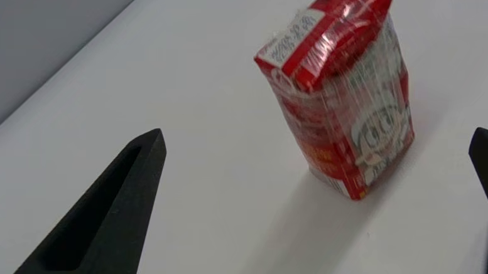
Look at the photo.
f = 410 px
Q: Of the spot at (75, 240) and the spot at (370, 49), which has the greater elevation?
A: The spot at (75, 240)
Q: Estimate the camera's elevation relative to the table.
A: Roughly 18.3 cm
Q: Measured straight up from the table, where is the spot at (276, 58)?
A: Roughly 8.5 cm
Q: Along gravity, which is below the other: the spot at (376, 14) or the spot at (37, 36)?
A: The spot at (37, 36)
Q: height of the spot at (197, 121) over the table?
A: Roughly 0.0 cm
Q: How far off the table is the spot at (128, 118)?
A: Roughly 0.0 cm
